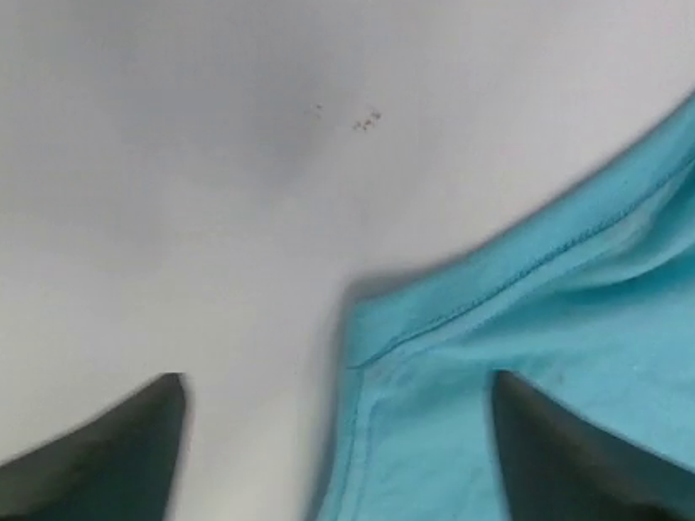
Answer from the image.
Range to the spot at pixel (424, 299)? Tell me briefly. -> It's roughly 0.199 m from the lens.
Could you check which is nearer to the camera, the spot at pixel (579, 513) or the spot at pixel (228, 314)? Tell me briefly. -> The spot at pixel (579, 513) is nearer the lens.
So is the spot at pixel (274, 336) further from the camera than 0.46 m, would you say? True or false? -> False.
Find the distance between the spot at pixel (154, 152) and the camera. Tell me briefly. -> Approximately 0.172 m.
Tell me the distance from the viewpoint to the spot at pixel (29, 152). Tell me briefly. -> Its depth is about 0.165 m.
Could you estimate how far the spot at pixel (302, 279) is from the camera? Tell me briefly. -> 0.189 m.
